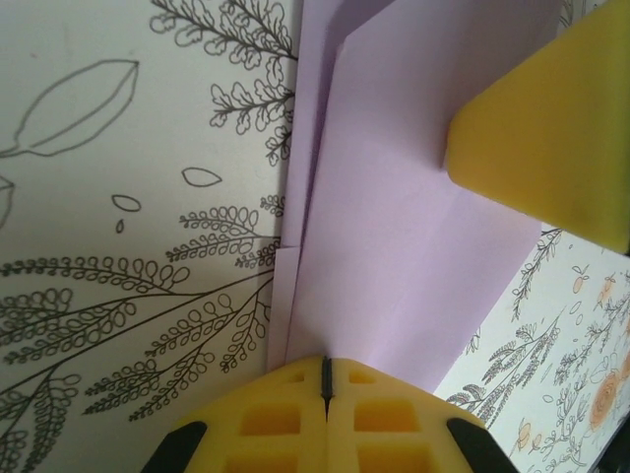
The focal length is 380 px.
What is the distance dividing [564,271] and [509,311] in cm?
4.4

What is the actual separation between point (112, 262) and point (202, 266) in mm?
15

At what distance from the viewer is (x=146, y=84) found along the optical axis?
0.199 feet

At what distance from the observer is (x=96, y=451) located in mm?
68

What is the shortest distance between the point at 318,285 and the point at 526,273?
0.10 m

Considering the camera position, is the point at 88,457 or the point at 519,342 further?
the point at 519,342

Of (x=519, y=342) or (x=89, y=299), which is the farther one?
(x=519, y=342)

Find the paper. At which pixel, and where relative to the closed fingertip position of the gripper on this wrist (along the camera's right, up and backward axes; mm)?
(394, 197), offset (16, 44, 5)

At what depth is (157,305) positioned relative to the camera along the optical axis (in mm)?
69

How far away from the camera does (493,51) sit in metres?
0.10

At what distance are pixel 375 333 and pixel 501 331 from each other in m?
0.07

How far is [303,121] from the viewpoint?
0.257ft

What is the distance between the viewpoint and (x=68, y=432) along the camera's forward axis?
6.5cm

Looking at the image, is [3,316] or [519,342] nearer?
[3,316]

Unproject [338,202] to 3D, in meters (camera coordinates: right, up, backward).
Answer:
(0.004, 0.007, -0.083)

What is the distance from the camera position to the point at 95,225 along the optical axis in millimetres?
61

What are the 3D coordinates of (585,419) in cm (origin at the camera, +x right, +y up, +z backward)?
(16.0, -10.9, -22.8)

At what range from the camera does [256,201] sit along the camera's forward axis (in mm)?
76
